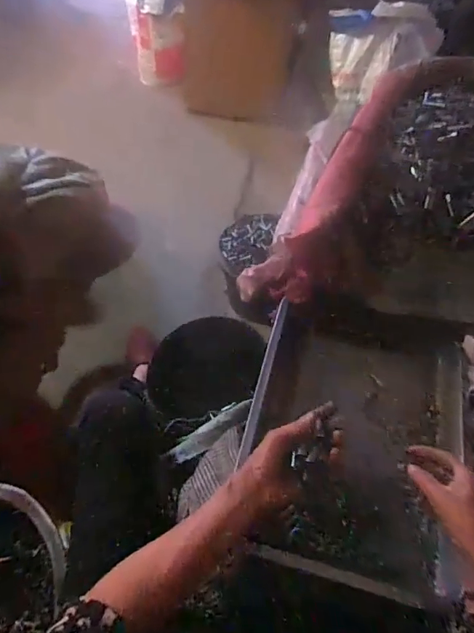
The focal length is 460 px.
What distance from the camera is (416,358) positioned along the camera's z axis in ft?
2.331

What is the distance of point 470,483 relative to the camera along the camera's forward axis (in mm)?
493

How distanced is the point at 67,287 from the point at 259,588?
0.943 meters

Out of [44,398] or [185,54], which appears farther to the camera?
[185,54]

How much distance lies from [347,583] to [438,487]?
14.4 centimetres

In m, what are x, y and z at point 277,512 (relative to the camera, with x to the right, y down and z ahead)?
(0.045, 0.221, 0.514)

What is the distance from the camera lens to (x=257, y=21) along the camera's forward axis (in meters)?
1.730

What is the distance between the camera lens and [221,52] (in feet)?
6.035

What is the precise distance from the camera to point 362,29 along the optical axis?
122.2 cm

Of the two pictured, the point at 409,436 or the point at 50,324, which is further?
the point at 50,324

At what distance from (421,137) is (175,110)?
1596 millimetres

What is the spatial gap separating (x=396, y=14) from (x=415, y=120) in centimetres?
62.3

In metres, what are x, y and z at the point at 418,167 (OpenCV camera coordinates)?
(0.295, -0.242, 0.754)

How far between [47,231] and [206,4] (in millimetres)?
1153

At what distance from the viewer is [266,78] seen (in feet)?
6.090

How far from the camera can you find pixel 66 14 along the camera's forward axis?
2.369m

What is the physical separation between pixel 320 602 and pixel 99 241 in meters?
1.076

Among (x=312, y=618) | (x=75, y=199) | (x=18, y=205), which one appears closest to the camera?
(x=312, y=618)

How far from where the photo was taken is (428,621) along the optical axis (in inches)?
18.00

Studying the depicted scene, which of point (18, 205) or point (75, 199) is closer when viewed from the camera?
point (18, 205)

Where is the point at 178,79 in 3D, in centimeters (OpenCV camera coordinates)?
(-25.4, -102.4, 198.7)

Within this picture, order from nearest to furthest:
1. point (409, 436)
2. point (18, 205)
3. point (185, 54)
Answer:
point (409, 436)
point (18, 205)
point (185, 54)

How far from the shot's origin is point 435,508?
49.0 centimetres
